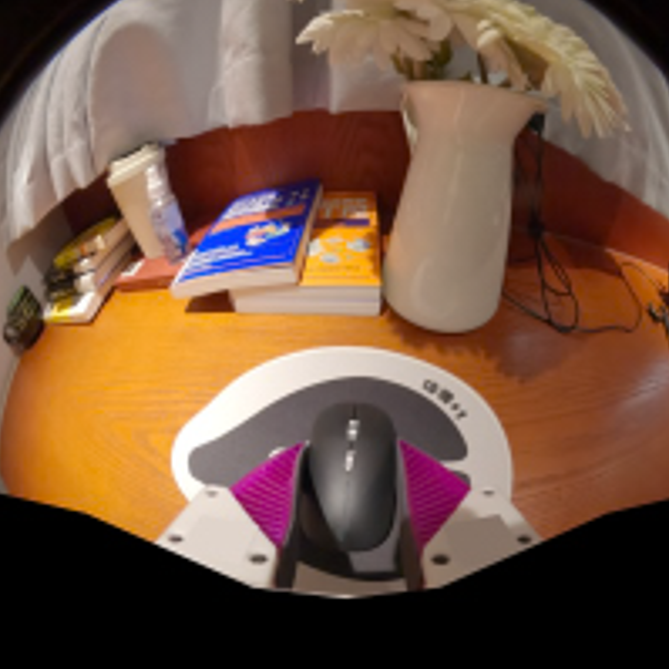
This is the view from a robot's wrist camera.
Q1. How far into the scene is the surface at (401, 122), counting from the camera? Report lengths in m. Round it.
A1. 0.34 m

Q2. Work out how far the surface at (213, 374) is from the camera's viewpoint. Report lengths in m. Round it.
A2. 0.28 m

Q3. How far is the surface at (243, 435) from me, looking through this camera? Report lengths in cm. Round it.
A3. 24 cm

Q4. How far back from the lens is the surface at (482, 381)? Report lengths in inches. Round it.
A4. 10 in

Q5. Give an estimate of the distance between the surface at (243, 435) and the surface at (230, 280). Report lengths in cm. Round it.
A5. 16 cm

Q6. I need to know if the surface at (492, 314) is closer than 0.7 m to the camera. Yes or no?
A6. Yes

